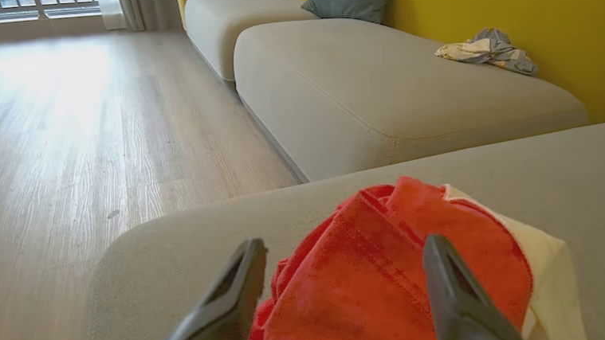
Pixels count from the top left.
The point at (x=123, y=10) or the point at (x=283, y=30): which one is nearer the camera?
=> point at (x=283, y=30)
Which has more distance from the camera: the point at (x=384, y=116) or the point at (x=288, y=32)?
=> point at (x=288, y=32)
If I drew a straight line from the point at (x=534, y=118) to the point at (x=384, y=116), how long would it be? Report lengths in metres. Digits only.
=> 0.29
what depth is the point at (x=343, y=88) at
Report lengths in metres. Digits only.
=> 0.79
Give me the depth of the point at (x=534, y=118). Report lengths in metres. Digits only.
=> 0.69
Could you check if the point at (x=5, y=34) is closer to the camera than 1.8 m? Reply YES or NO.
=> NO.
